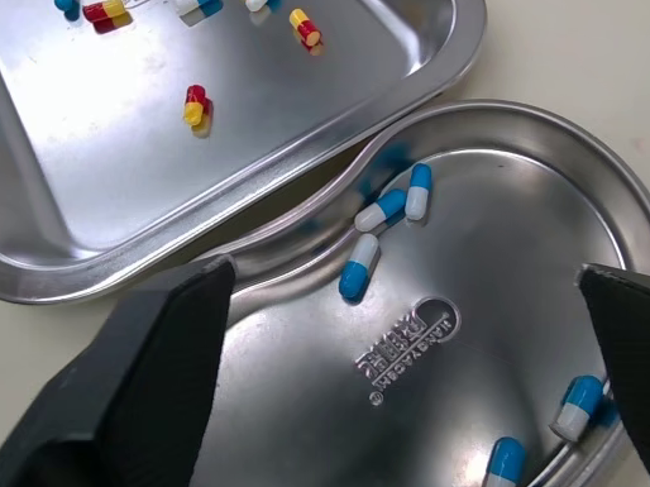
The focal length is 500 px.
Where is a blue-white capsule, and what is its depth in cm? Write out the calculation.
Location: (586, 392)
Opposite edges: (562, 438), (593, 377)
Size in the image = sqrt((593 - 562)^2 + (438 - 377)^2) = 68 px
True size: about 2.0 cm
Depth = focal length * true size / size in the image = 500 * 2.0 / 68 = 14.7 cm
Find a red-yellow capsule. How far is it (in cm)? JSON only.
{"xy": [307, 29], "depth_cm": 21.6}
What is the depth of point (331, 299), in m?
0.17
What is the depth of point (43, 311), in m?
0.17
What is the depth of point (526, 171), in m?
0.18
